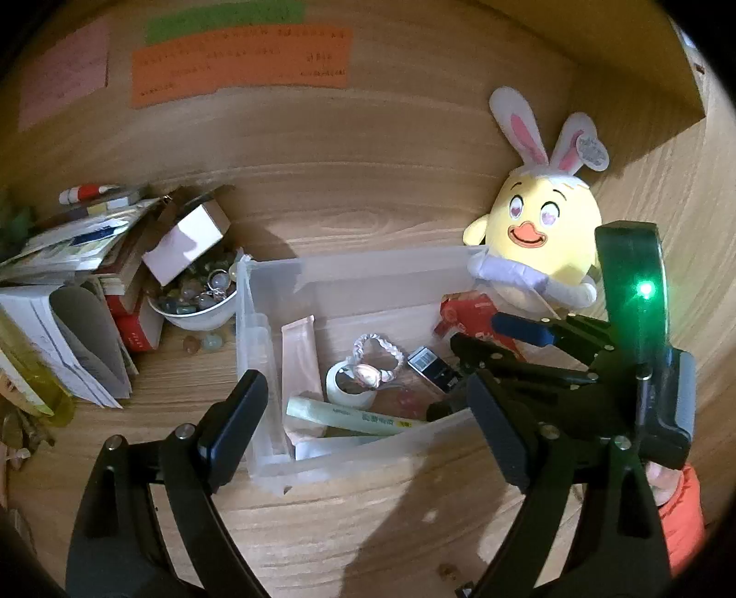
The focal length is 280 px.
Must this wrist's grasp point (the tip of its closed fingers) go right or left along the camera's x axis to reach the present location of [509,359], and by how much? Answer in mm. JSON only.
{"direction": "right", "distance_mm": 87}

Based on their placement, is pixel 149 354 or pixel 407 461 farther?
pixel 149 354

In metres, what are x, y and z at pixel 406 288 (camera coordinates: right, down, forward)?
(0.040, -0.009, 0.290)

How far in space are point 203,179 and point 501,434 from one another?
0.979ft

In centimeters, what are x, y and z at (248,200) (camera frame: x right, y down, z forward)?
(-12.1, -9.9, 25.7)

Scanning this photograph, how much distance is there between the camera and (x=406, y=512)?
15.5cm

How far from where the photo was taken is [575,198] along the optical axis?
23.7 cm

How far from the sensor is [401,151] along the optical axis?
10.83 inches

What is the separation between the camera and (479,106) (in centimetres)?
25.5

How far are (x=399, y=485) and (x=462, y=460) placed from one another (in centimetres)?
5.5

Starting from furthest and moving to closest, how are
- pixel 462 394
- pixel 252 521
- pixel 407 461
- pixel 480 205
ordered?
pixel 480 205, pixel 462 394, pixel 407 461, pixel 252 521

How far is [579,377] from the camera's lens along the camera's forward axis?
11.6cm

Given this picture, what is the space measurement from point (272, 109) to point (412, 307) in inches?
9.89

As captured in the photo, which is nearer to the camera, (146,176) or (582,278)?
(146,176)

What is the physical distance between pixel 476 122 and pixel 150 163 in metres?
0.36

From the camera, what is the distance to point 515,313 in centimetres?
26.8

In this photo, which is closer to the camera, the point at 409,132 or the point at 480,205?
the point at 409,132

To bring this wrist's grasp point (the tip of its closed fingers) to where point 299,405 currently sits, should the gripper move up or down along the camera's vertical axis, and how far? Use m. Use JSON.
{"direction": "down", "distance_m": 0.038}

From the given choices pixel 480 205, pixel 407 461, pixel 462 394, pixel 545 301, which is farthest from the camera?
pixel 480 205

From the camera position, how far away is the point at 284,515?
0.14m

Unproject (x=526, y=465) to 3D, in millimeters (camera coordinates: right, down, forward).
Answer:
(45, 48, 61)

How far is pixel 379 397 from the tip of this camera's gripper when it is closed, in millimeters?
102

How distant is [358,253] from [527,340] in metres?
0.16

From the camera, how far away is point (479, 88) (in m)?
0.24

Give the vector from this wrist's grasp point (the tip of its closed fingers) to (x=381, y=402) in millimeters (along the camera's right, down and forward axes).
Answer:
(11, 50, 87)

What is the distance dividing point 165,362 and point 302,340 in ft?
0.46

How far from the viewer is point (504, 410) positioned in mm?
82
